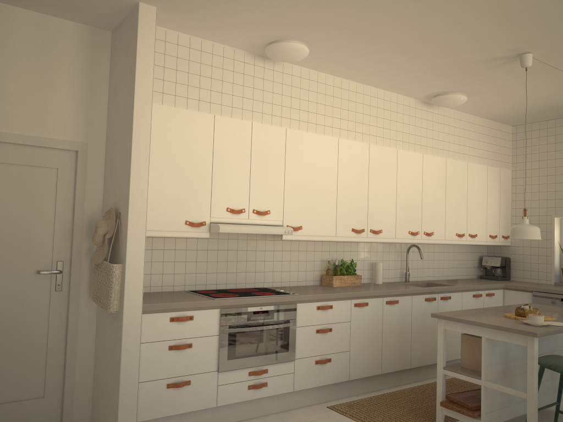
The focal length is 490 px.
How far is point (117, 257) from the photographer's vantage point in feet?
10.6

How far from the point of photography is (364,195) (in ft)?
15.4

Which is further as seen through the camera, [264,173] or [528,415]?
[264,173]

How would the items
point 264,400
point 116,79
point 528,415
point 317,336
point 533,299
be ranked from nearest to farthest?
point 528,415 → point 116,79 → point 264,400 → point 317,336 → point 533,299

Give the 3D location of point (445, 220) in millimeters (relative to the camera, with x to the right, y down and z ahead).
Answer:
(1823, 147, 5415)

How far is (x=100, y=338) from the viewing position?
3.44 meters

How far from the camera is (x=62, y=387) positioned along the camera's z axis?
11.3ft

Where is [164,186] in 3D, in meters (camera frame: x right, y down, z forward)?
(-0.85, -0.15, 3.54)

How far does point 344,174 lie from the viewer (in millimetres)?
4557

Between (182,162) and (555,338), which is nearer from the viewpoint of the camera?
(182,162)

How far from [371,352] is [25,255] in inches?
116

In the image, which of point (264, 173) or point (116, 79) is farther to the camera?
point (264, 173)

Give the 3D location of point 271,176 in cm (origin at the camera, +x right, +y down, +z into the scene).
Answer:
(-8, -26, 409)

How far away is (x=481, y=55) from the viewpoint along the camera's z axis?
3.90 m

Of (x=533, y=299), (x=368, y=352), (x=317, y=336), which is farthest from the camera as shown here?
(x=533, y=299)

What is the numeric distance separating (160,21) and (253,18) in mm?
668

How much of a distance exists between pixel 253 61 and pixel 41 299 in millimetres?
2419

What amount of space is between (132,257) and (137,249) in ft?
0.19

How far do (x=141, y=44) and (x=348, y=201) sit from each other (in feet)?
7.62

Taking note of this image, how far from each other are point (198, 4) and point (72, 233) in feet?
5.98

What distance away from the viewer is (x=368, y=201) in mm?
4731

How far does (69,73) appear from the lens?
3499 millimetres

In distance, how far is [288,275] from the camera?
457 cm
